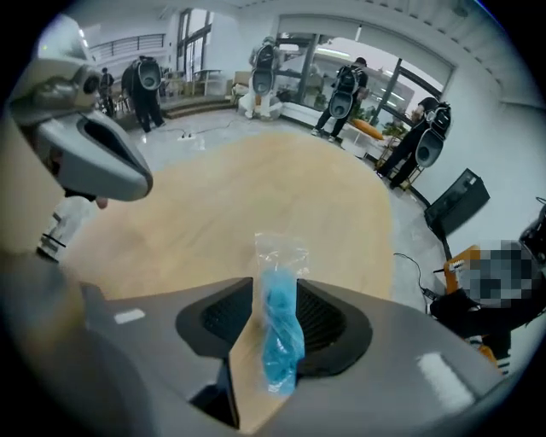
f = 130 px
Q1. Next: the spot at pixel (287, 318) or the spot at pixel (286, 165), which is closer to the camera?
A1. the spot at pixel (287, 318)

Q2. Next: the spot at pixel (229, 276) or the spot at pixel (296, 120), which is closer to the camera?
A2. the spot at pixel (229, 276)

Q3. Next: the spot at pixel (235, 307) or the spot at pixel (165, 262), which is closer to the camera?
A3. the spot at pixel (235, 307)

